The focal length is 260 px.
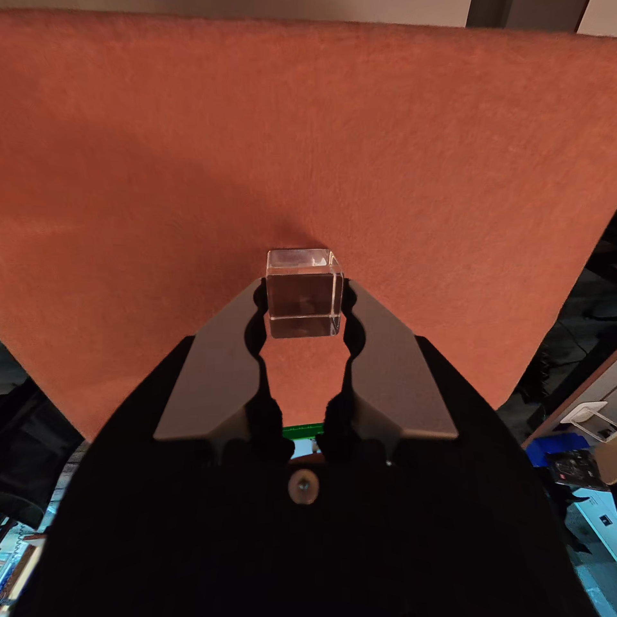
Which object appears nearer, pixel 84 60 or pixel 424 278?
pixel 84 60

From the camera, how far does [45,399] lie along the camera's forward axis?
5.220 feet

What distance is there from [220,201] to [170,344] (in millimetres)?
107

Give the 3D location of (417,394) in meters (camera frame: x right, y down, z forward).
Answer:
(0.030, 0.024, 0.072)

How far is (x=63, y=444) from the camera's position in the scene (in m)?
1.724

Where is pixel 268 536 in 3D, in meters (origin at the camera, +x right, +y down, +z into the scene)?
(-0.007, 0.038, 0.043)

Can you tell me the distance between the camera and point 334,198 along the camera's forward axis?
14.7cm

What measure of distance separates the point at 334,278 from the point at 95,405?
20.0 centimetres

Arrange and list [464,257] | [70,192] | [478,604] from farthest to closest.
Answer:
[464,257] → [70,192] → [478,604]

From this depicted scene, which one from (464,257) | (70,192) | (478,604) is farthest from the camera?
(464,257)

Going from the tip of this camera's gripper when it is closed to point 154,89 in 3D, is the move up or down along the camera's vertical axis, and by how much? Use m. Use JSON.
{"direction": "up", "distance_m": 0.082}

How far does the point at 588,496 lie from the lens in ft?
10.491

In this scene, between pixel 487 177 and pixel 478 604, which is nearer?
pixel 478 604

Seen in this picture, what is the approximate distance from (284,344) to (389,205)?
11.7 centimetres

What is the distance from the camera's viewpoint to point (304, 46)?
11.1cm

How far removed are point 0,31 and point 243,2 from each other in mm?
290

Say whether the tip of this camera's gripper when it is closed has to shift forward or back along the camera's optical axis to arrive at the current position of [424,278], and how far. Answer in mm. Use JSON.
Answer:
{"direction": "forward", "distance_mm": 22}

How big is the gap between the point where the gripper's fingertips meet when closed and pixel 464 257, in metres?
0.103

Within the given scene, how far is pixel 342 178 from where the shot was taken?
0.462 feet

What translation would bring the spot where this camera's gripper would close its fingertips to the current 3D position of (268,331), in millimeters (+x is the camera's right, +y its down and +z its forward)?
(-27, 31, 31)

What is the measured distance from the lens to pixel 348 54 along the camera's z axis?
0.113 metres

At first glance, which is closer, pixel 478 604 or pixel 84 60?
pixel 478 604

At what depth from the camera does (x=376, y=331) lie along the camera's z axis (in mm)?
95

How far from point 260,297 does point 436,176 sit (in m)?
0.115

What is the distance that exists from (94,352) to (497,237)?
0.269 metres

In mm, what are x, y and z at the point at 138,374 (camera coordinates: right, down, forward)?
(-124, 49, 190)

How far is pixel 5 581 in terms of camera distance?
3081mm
